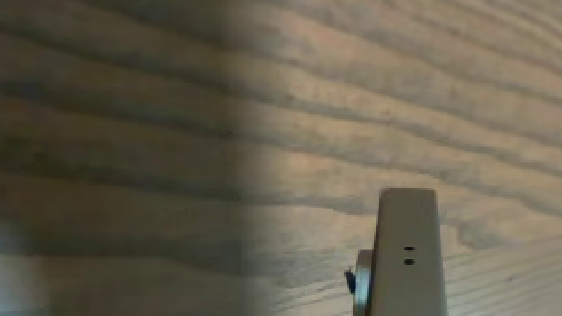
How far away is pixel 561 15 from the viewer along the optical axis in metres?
0.212

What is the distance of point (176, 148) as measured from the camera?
13.0cm

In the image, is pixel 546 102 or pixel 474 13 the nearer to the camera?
pixel 474 13

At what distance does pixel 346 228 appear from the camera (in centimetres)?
16.7

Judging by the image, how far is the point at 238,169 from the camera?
141mm

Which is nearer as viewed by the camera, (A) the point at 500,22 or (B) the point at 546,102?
(A) the point at 500,22

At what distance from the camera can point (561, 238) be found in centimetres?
25.7

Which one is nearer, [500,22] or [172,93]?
[172,93]

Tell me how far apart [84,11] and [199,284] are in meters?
0.065

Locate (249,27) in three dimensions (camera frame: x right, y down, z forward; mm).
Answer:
(-6, -29, 134)

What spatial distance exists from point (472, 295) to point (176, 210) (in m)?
0.137

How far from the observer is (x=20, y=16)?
10.8 cm

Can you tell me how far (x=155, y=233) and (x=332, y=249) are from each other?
0.054 meters

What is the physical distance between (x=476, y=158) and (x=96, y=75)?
0.435 ft

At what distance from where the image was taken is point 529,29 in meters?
0.200

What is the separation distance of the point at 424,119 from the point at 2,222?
0.115 m

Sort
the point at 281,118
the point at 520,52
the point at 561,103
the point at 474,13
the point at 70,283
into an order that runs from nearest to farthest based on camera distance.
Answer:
the point at 70,283 < the point at 281,118 < the point at 474,13 < the point at 520,52 < the point at 561,103

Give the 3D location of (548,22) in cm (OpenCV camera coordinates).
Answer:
(10.2, -5.3, 20.8)

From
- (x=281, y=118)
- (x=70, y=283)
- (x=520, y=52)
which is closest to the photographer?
(x=70, y=283)

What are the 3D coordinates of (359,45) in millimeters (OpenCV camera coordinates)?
(21, -30, 154)

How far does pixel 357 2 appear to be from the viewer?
0.150 metres

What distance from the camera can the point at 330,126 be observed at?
154 mm
